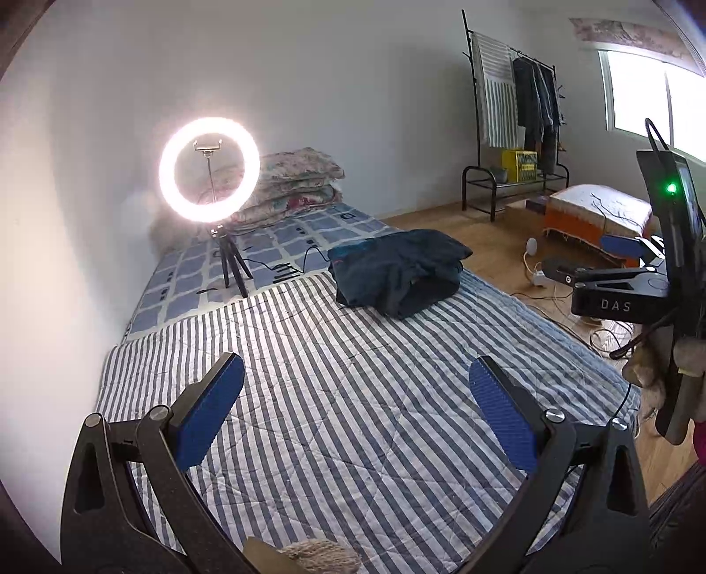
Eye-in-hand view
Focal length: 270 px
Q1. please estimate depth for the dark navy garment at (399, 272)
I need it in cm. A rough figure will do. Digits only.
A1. 60

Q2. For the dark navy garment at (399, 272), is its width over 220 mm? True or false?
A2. True.

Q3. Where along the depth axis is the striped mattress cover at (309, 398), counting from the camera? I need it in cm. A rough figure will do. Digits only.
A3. 41

